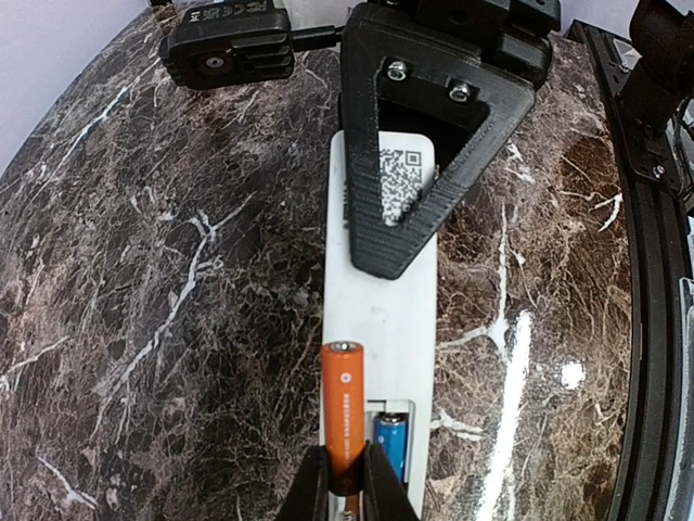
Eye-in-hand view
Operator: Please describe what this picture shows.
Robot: A robotic gripper holds an orange battery above the open compartment of a white device containing a blue battery, while another black gripper-like part rests over the device on a brown marbled surface.
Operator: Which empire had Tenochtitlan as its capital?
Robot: The Aztec Empire
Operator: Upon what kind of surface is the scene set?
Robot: A dark brown, marble-patterned surface
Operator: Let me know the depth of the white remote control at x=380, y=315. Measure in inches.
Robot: 4.4 inches
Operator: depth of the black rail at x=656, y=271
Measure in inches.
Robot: 9.0 inches
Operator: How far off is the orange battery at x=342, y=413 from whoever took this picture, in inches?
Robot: 3.2 inches
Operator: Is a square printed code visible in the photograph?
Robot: Yes, it is.
